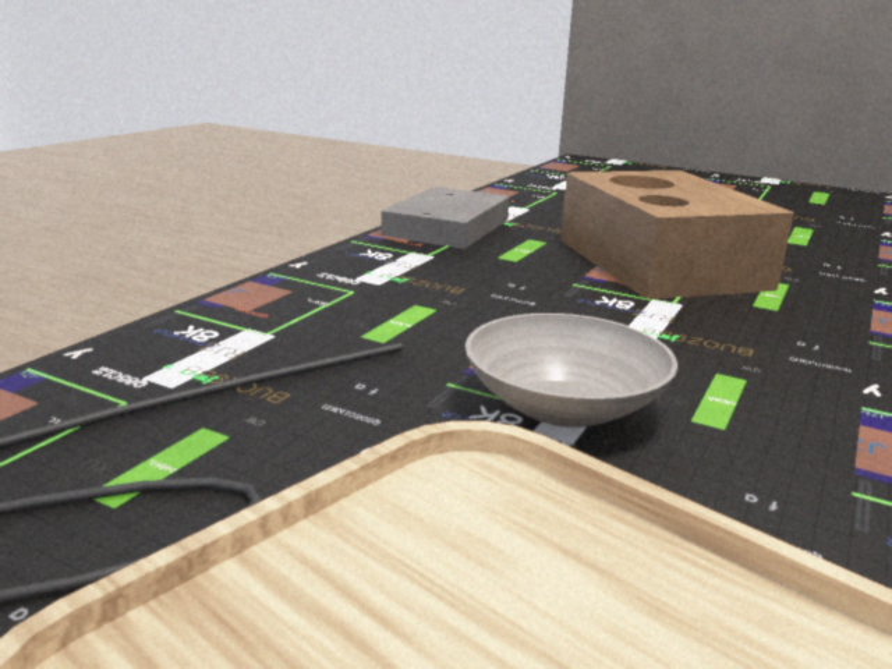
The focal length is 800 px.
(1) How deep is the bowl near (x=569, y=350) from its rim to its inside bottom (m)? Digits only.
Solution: 0.029
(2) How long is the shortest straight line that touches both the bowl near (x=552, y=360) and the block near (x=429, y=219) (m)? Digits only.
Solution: 0.234
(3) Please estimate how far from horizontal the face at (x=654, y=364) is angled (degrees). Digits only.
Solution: 56
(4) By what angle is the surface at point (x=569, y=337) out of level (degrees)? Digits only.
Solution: 51
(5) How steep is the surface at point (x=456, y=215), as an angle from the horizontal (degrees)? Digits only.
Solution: 2
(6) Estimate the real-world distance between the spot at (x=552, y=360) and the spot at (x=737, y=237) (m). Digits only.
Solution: 0.218
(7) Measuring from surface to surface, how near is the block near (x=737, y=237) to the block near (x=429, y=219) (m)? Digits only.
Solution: 0.065
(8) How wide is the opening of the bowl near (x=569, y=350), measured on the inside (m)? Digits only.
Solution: 0.102
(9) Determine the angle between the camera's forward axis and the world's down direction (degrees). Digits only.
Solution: 68
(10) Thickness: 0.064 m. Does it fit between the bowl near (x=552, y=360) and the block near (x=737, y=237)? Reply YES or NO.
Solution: YES
